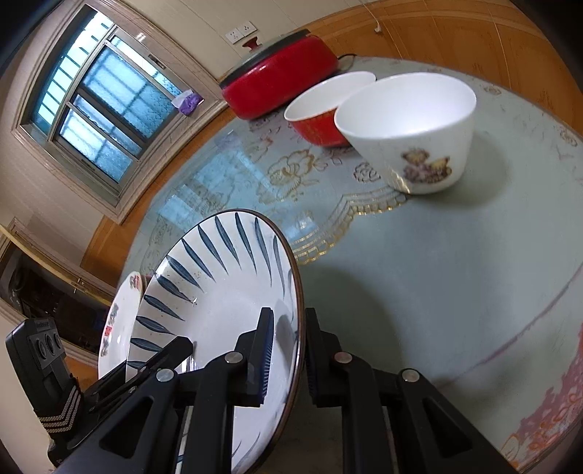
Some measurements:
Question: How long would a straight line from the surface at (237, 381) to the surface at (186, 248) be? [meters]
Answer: 0.134 meters

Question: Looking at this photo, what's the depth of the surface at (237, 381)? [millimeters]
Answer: 68 millimeters

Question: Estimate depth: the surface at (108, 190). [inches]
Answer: 55.8 inches

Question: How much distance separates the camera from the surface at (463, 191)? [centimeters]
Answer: 12.2 centimeters

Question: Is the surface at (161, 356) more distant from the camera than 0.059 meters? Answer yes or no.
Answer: yes

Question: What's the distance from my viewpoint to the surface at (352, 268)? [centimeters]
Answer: 15.3 centimeters

